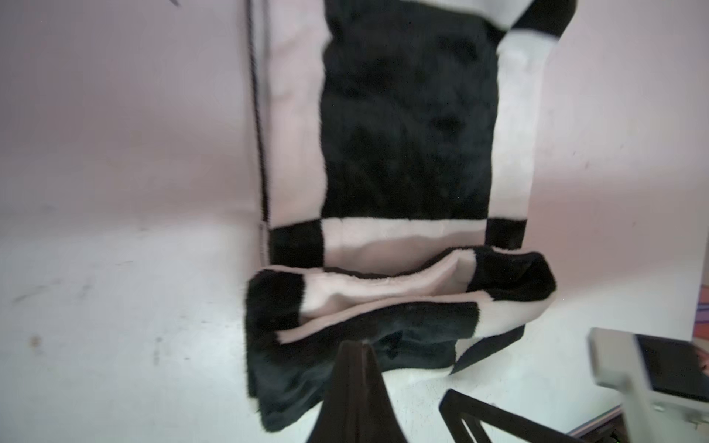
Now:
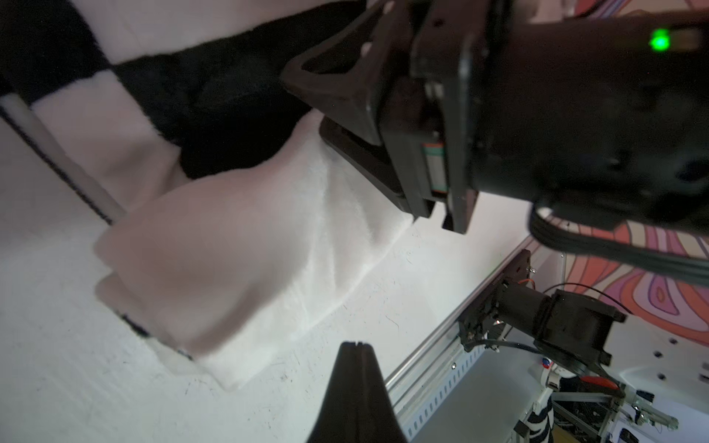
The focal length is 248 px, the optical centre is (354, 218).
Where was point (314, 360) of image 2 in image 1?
[417, 426]
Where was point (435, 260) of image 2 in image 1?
[542, 374]
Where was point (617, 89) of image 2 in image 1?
moved
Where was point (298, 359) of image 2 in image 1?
[406, 418]
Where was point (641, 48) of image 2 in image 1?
moved
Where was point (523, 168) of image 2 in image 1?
moved
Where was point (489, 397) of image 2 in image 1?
out of view
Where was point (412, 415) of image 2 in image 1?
out of view
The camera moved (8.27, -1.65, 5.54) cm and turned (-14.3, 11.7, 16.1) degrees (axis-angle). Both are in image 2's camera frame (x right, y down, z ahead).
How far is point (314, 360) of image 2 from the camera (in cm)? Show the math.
Match in image 1: (417, 426)
Lens distortion: small, but non-square pixels can throw off triangulation
Depth ≈ 22.3 cm
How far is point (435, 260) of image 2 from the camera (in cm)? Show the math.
Match in image 1: (542, 374)
Lens distortion: small, but non-square pixels can throw off triangulation
Depth ≈ 29.6 cm
